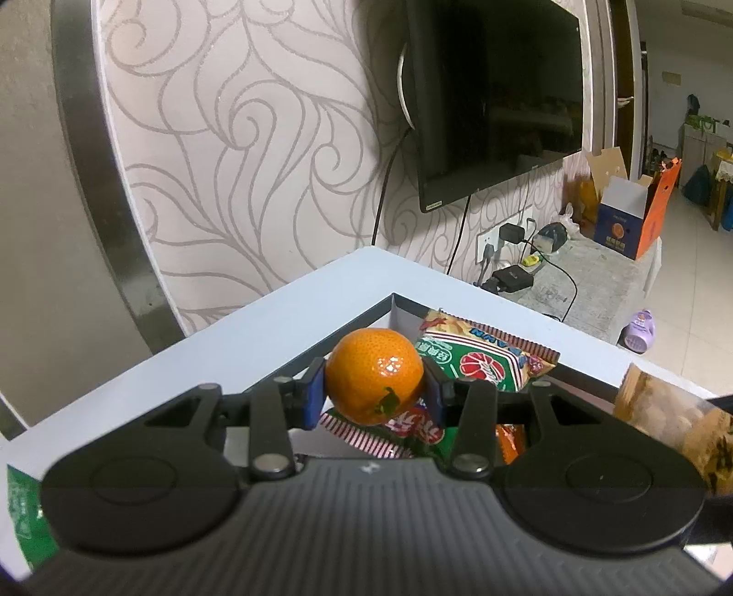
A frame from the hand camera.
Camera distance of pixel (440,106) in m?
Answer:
0.530
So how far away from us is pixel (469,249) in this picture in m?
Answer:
0.876
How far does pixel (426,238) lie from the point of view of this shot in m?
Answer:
0.751
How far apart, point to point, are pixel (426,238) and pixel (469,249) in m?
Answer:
0.187
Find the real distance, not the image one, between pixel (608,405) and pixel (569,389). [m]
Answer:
0.034
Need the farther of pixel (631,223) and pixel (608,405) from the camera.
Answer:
pixel (631,223)
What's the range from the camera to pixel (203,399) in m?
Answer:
0.084
